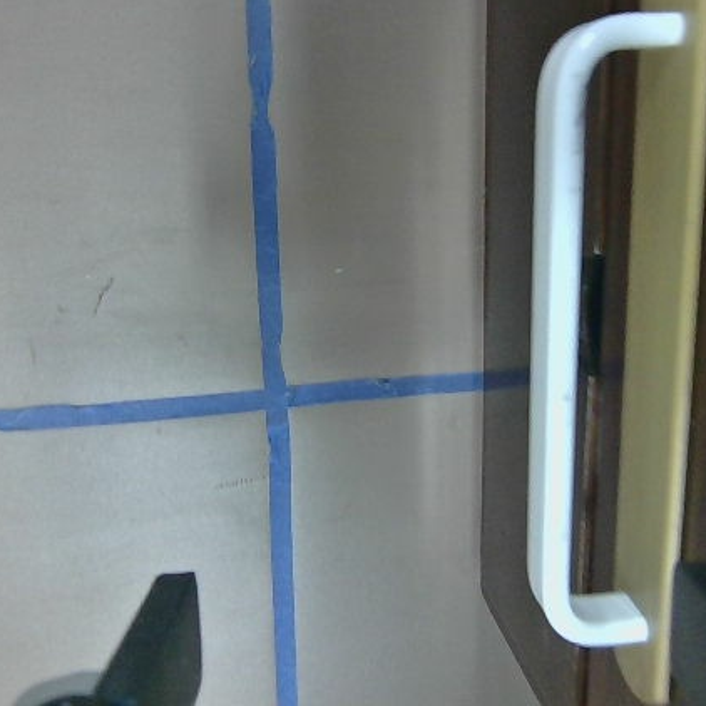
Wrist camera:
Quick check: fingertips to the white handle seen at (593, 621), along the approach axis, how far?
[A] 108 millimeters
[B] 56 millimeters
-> B
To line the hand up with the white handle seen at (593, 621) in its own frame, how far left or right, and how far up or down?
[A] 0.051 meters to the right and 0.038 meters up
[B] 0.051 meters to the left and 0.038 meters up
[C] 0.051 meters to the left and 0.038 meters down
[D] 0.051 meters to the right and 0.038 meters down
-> D
